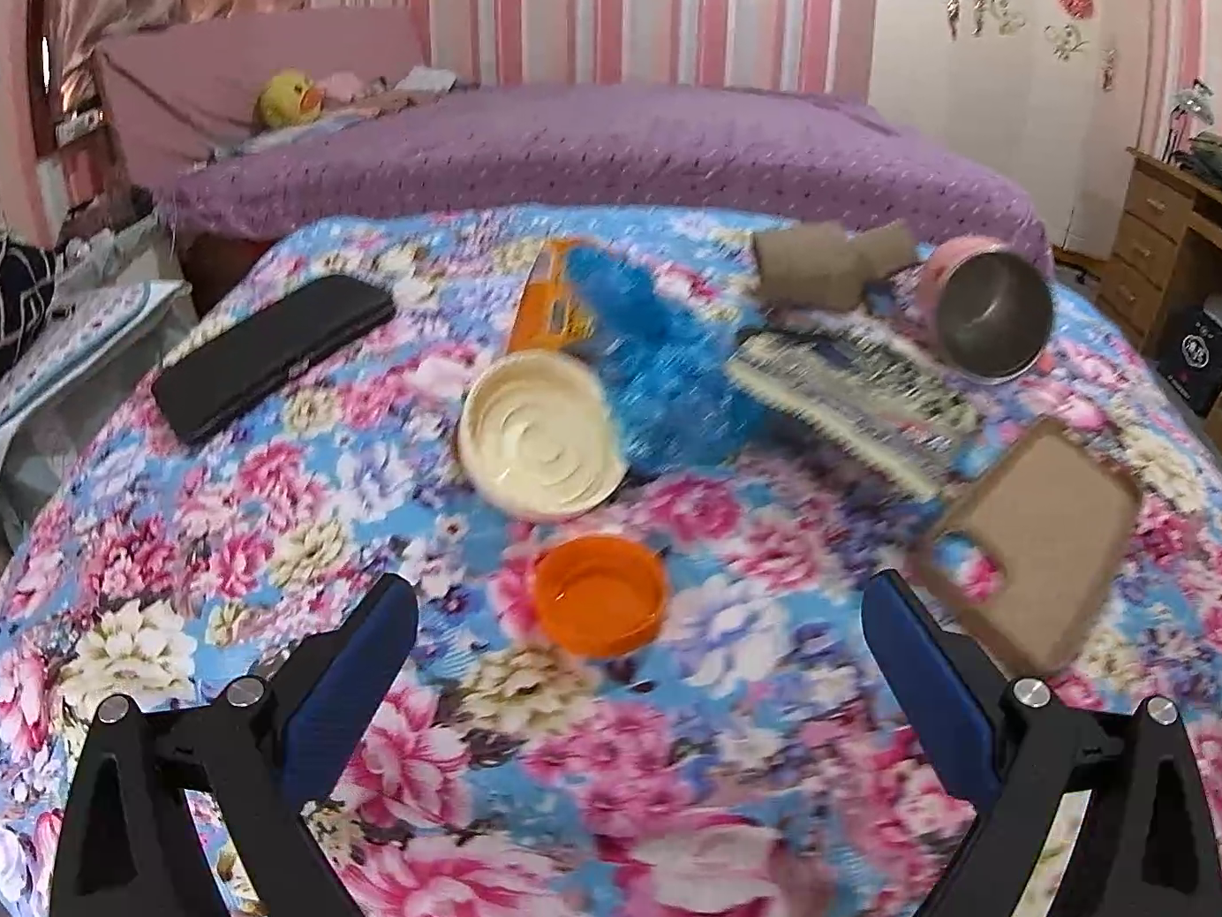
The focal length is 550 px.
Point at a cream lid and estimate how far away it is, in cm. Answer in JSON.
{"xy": [540, 448], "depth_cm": 19.3}
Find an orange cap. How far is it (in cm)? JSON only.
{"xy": [599, 591], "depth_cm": 15.9}
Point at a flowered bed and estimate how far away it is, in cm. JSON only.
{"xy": [549, 792], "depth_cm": 11.5}
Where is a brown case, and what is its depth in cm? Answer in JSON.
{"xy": [1044, 536], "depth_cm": 17.3}
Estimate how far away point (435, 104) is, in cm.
160.3
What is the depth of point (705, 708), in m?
0.14
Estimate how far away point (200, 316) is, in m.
1.11
